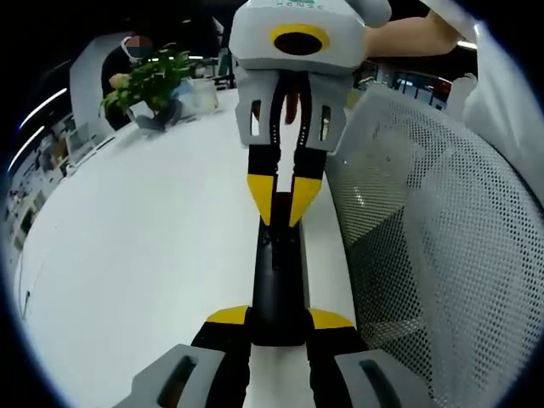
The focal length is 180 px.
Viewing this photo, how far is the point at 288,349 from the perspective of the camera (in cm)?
10.7

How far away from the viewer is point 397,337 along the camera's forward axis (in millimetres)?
111

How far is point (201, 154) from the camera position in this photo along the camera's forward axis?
0.985 feet

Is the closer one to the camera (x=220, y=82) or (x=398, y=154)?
(x=398, y=154)

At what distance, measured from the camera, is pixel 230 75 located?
1276mm

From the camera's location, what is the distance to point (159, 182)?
0.791 feet

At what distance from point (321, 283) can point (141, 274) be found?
0.177 meters

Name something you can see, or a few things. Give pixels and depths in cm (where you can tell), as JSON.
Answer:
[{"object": "small round button", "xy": [265, 240], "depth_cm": 16.1}, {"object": "potted plant", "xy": [151, 83]}, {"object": "remote control", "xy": [279, 276], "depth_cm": 13.7}, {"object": "white table", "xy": [144, 246], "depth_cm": 15.9}]

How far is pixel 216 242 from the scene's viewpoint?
170mm

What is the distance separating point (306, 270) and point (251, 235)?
0.212 feet

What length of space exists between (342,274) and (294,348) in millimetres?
75

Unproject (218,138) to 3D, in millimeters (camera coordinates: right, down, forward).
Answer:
(-140, -179, 354)

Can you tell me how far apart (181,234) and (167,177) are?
0.140 meters

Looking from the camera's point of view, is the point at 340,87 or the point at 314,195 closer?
the point at 340,87

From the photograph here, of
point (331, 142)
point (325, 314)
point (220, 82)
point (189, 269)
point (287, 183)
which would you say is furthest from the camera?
point (220, 82)

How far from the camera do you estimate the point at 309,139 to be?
0.124 m

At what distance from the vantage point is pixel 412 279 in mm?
129

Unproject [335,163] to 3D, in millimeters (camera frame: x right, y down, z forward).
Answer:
(81, -84, 257)
